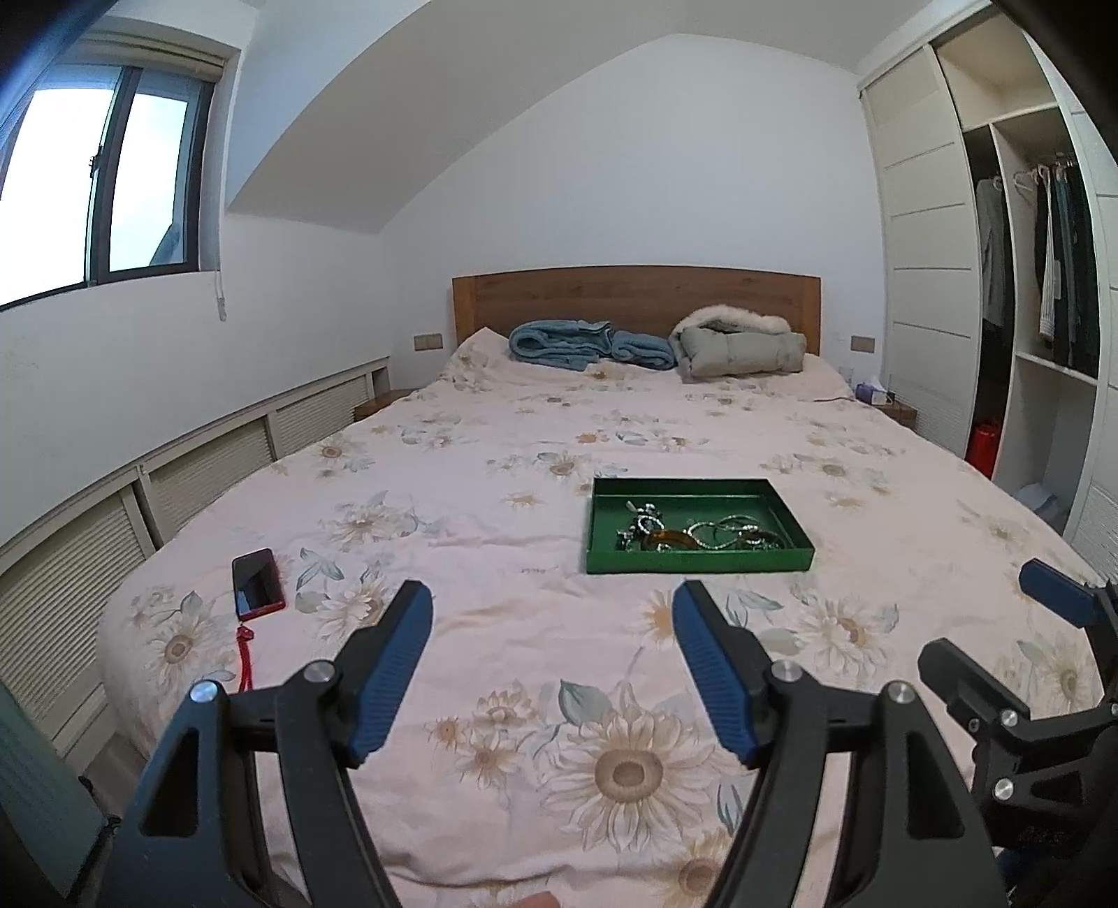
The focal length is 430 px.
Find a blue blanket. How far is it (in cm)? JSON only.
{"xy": [581, 343], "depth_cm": 171.3}
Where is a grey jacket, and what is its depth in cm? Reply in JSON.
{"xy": [741, 346], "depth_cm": 148.9}
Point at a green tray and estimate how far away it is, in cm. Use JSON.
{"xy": [699, 561], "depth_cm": 49.6}
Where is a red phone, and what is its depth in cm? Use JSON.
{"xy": [257, 584], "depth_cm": 49.8}
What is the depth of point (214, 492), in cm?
116.4
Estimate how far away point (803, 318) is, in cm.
179.4
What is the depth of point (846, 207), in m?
1.556
